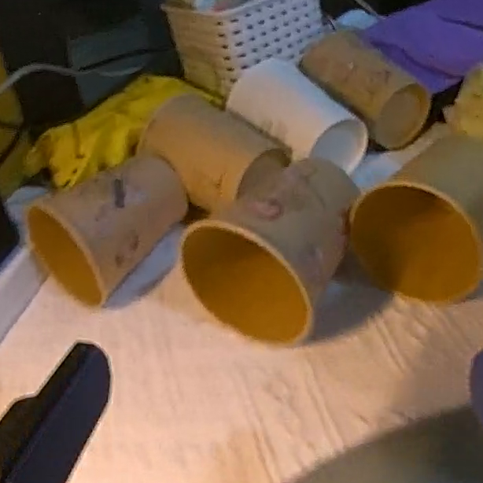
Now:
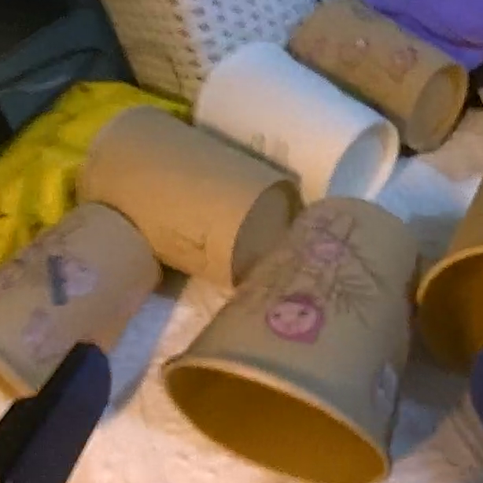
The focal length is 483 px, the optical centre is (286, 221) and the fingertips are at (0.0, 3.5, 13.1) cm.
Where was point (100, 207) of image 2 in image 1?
[151, 156]
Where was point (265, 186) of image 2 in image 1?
[265, 149]
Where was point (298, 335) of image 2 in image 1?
[264, 216]
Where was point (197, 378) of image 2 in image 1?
[201, 235]
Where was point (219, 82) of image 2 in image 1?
[245, 83]
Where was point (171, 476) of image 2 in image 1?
[171, 335]
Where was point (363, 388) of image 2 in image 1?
[300, 249]
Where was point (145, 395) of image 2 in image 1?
[164, 286]
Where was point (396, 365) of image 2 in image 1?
[327, 254]
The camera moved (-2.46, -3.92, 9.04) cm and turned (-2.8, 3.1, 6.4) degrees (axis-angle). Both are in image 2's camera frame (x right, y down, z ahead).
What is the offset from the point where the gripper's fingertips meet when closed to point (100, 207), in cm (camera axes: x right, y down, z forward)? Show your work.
In image 1: (151, 156)
Lens distortion: significant, but it mostly cancels in the depth
Without the rotation = (151, 156) rotated by (2.8, -3.1, -6.4) degrees = (113, 148)
Parallax in y = 148 - 207 = -59 px
Pixels from centre = 148 - 221 = -73 px
Depth = (focal length × move down - pixels from centre × move ahead) / parallax = (483 × (-3.92) - (-73) × 9.04) / (-59) = (-1893.36 - (-659.92)) / (-59) = -1233.44 / (-59) = 20.9 cm
Right of the camera ≈ -8.4 cm
Down from the camera ≈ -0.7 cm
Offset = (right, down, depth) - fingertips = (-8.4, -0.7, 20.9) - (0.0, 3.5, 13.1) = (-8.4, -4.2, 7.8) cm
Would closing now pinch that exact spot? no
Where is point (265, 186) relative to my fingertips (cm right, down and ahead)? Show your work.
In image 1: (265, 149)
Lens distortion: small
Without the rotation = (265, 149) rotated by (2.8, -3.1, -6.4) degrees = (229, 129)
Parallax in y = 129 - 186 = -57 px
Pixels from centre = 129 - 221 = -92 px
Depth = (focal length × move down - pixels from centre × move ahead) / parallax = (483 × (-3.92) - (-92) × 9.04) / (-57) = (-1893.36 - (-831.68)) / (-57) = -1061.68 / (-57) = 18.6 cm
Right of the camera = (x - centre x) × depth / focal length = (265 - 286) × 18.6 / 483 = -0.8 cm
Down from the camera = (y - centre y) × depth / focal length = (186 - 221) × 18.6 / 483 = -1.3 cm
Offset = (right, down, depth) - fingertips = (-0.8, -1.3, 18.6) - (0.0, 3.5, 13.1) = (-0.8, -4.8, 5.5) cm
Would closing now pinch that exact spot? no
